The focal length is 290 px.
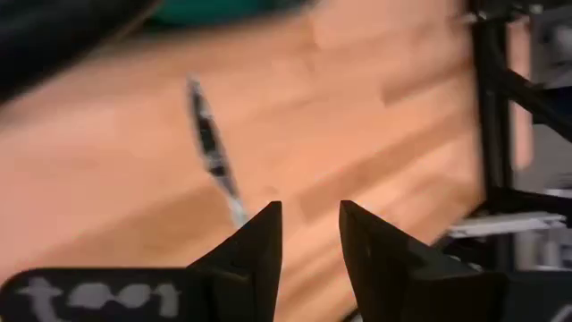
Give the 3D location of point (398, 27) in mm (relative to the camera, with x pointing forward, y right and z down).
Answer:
(372, 143, -177)

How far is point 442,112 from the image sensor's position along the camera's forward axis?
1.468 feet

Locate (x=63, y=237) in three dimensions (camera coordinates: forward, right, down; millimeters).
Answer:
(209, -164, 54)

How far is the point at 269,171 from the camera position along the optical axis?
0.295 meters

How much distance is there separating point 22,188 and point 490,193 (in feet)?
2.193

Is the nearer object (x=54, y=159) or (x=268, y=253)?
(x=268, y=253)

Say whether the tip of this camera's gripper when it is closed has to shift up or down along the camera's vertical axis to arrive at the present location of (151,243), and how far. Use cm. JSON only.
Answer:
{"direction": "down", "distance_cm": 4.8}

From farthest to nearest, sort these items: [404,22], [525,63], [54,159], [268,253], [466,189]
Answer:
[525,63] → [466,189] → [404,22] → [54,159] → [268,253]

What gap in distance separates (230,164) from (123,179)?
0.290 feet

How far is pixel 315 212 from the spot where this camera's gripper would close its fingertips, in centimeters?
22.6

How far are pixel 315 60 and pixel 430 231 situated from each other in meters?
0.334

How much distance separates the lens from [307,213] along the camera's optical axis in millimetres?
327

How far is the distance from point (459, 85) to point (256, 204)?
39.2 cm

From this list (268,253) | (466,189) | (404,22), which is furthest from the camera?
(466,189)

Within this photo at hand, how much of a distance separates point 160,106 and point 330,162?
18.9cm

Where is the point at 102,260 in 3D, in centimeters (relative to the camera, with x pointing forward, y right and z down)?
(22.4, -14.5, 7.6)

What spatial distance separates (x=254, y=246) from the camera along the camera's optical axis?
0.228 ft

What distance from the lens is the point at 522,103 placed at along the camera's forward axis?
49.5cm

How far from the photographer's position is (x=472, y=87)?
0.486 meters

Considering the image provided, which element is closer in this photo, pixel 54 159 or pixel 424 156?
pixel 54 159

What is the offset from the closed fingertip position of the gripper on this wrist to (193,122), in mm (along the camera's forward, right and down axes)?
(140, -92, -54)

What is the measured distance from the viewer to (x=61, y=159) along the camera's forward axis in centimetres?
20.4

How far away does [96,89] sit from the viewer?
8.26 inches

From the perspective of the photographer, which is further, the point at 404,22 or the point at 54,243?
the point at 404,22

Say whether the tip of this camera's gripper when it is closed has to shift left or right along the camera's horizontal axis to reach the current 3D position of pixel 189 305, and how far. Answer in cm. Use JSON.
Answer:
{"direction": "left", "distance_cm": 2.2}

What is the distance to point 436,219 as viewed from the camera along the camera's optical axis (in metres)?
0.470

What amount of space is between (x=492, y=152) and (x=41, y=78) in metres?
0.634
